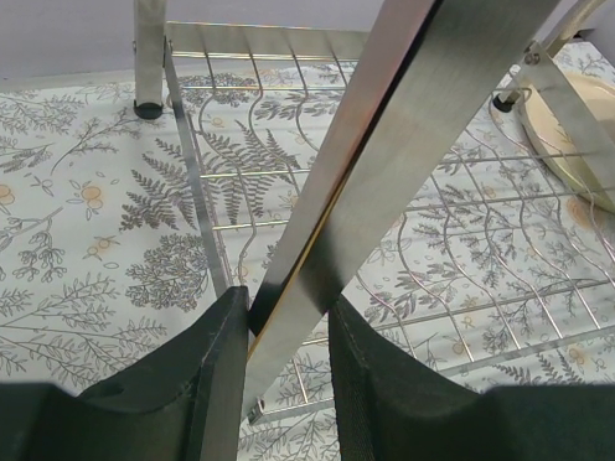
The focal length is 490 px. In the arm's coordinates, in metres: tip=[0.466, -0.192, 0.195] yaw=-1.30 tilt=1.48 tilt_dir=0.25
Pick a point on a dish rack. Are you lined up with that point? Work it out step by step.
Dish rack: pixel (593, 284)
Spot straight below the gripper: (209, 430)
Error right in the picture ≈ 0.328 m
Error up in the picture ≈ 0.145 m
Picture right, in the arm's axes = (cos(yaw), sin(yaw)) = (cos(-1.30), sin(-1.30)) = (0.267, -0.964)
Picture up, in the arm's axes = (-sin(yaw), cos(yaw)) = (0.964, 0.267)
Move = error right · picture right + error up · picture up = 0.328 · (0.267, -0.964) + 0.145 · (0.964, 0.267) = (0.227, -0.277) m
New position = tip + move = (0.466, -0.192) + (0.227, -0.277) = (0.693, -0.469) m
Distance to move = √(0.227² + (-0.277)²) = 0.358 m
Lined up (within 0.02 m)? 0.358 ≥ 0.02, so no
